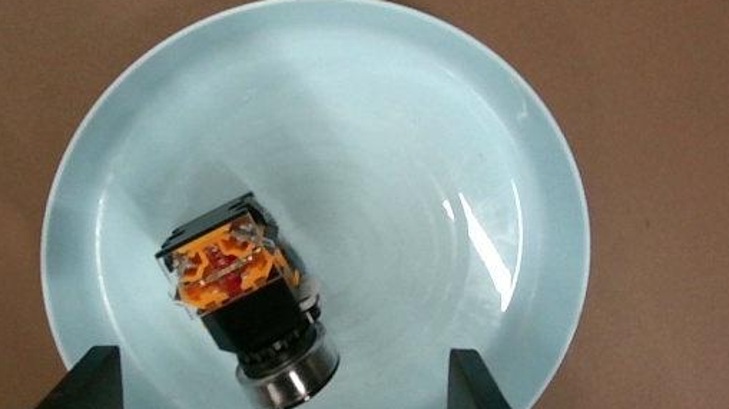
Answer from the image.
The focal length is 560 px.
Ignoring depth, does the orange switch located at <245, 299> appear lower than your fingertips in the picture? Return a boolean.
False.
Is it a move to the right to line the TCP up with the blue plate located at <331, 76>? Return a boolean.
True
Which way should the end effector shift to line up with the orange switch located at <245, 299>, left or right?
Left.
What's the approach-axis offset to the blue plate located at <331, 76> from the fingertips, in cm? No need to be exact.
Approx. 3 centimeters.
